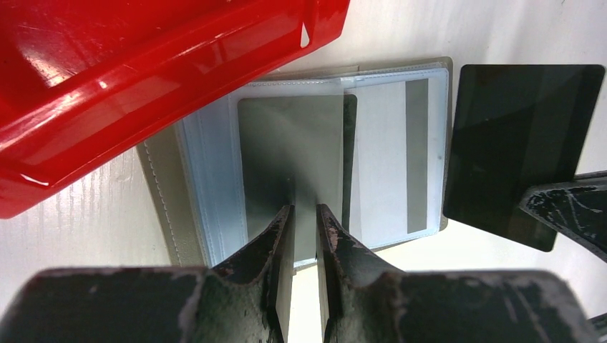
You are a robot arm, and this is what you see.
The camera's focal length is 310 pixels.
To centre the red bin at pixel (107,86) in the photo, should the red bin at pixel (107,86) be slid left or right, as seen from the camera?
right
If objects are stored in an array ordered by image column, with index 0 at the left, which gets the last index: the grey card at pixel (290,150) or the dark card at pixel (515,143)?
the dark card
With pixel x growing to the right, is the x of the dark card at pixel (515,143) minus the x of the white card at pixel (379,158) positive or negative?
positive
